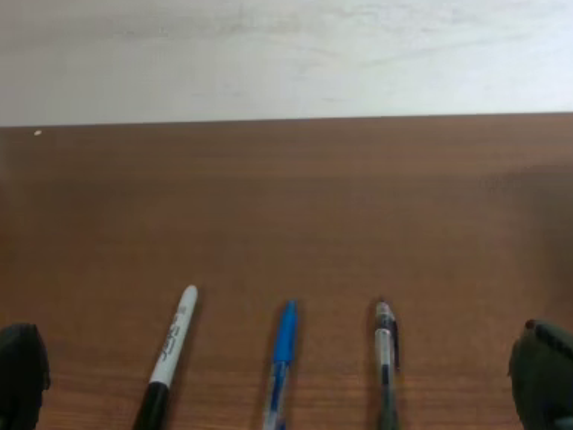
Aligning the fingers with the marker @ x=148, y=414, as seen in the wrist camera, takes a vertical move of 164 mm down.
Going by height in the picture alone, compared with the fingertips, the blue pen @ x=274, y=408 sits lower.
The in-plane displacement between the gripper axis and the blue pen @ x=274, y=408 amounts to 7 mm left and 164 mm down.
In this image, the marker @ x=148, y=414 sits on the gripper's left.
